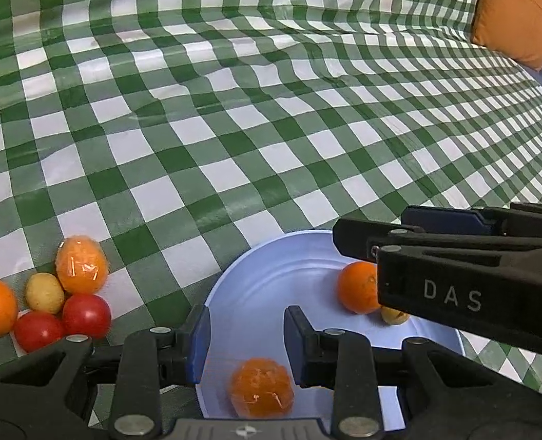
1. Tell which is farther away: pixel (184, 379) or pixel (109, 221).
pixel (109, 221)
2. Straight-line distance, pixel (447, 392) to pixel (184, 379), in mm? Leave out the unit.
69
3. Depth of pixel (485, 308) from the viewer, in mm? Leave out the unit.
92
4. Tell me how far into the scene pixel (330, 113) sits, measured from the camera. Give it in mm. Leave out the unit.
411
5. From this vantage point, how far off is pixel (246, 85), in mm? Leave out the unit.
396
